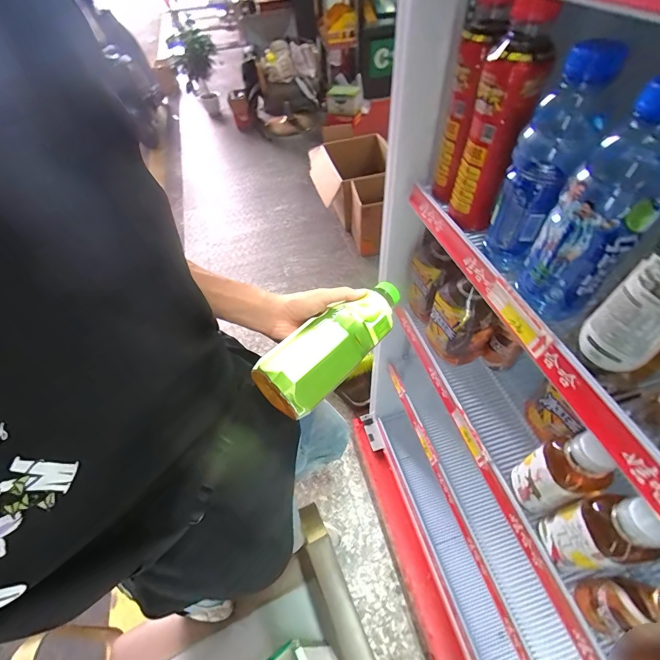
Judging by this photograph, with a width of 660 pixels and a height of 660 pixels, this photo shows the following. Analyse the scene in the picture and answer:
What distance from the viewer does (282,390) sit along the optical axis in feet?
1.238

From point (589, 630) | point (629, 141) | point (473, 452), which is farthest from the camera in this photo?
point (473, 452)

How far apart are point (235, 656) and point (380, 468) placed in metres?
0.633

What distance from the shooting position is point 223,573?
33.8 centimetres

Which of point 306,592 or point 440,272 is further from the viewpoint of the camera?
point 306,592

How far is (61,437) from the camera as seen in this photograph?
0.632 ft

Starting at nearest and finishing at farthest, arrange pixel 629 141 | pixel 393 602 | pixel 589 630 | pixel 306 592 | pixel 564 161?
pixel 629 141 < pixel 564 161 < pixel 589 630 < pixel 306 592 < pixel 393 602

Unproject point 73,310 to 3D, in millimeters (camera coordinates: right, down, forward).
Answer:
(-163, -13, 217)

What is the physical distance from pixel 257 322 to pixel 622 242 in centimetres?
38.5

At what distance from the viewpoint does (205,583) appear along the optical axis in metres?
0.334

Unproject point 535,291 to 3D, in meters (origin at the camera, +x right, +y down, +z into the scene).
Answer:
(0.208, -0.039, 0.347)

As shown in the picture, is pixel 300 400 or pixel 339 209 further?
pixel 339 209

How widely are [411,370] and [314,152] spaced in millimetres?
2288

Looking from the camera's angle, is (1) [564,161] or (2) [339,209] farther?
(2) [339,209]

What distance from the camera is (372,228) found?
201.9cm

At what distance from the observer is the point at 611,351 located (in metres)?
0.281

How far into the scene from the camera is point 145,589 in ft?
1.155

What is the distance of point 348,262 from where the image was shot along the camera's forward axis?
230.1cm

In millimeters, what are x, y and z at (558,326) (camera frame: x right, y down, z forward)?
(242, -3, 362)

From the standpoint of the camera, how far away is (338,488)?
137.5 centimetres

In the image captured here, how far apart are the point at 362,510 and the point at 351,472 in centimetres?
14.4

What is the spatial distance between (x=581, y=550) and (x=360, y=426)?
3.094 ft

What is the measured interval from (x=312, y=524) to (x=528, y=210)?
2.146ft
